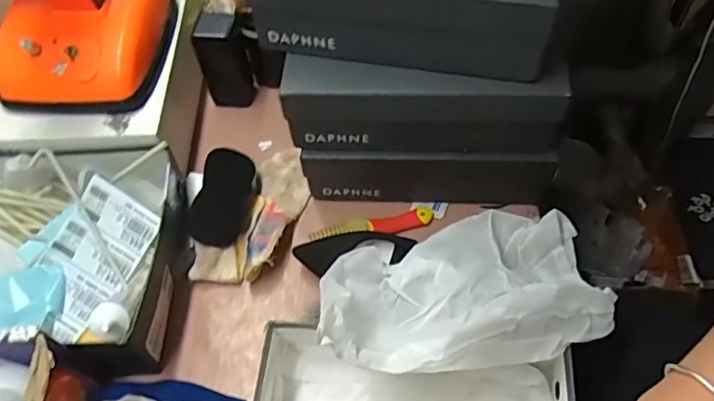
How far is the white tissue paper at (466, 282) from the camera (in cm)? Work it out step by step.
Edges: (318, 326), (616, 295)
True size ≈ 28.5 cm
Size in pixels = √((616 − 318)² + (326 − 295)²) = 300 px
Focal length ≈ 570 px
Depth = focal length × true size ÷ size in pixels = 570 × 28.5 ÷ 300 = 54.1 cm
